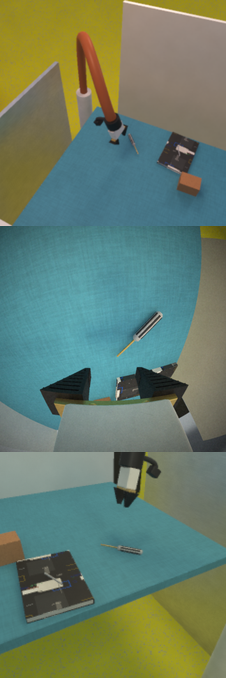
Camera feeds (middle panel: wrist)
Please tell me the depth of the screwdriver near (145, 329) as seen from the camera. Roughly 209 mm.
What distance separates the book near (130, 383) from the camera? I'd say 318 mm.
So is the surface at (48, 341) further from the camera than 350 mm, would you say? Yes or no? No
So how far away from us is the surface at (41, 346) in this picture? 191 mm.
What's the camera's distance to the surface at (42, 255)? The depth is 107 mm.
Need the closer of the surface at (51, 309) and the surface at (31, 381) to the camera. The surface at (51, 309) is closer.
How far does the camera sit from the surface at (92, 330)? It's about 199 mm away.
Tell me the distance between the camera and the surface at (6, 390). Estimated at 250 mm.
